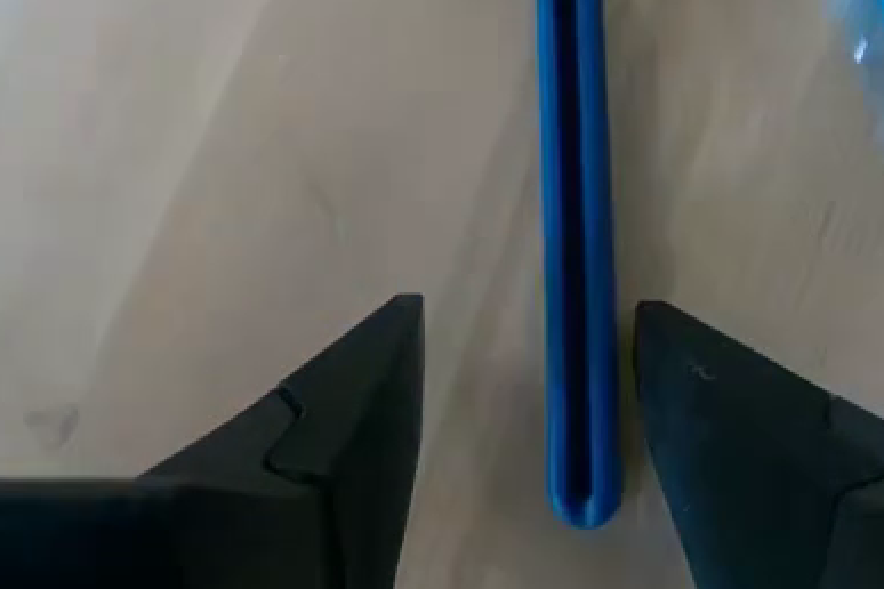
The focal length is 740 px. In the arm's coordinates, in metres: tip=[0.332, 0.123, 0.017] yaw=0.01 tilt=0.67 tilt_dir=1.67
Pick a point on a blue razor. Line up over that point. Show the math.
Blue razor: pixel (565, 190)
Where the gripper would land: (534, 344)
Error right in the image ≈ 0.006 m
Error up in the image ≈ 0.022 m
Image right, in the arm's axes = (cos(yaw), sin(yaw)) = (cos(0.01), sin(0.01)) = (1.000, 0.010)
Image up, in the arm's axes = (-sin(yaw), cos(yaw)) = (-0.010, 1.000)
Move = error right · image right + error up · image up = 0.006 · (1.000, 0.010) + 0.022 · (-0.010, 1.000) = (0.006, 0.022) m
Target = tip + move = (0.332, 0.123) + (0.006, 0.022) = (0.338, 0.145) m
Length of the move = √(0.006² + 0.022²) = 0.023 m
Lined up before the move (within 0.02 m)? 0.023 ≥ 0.02, so no
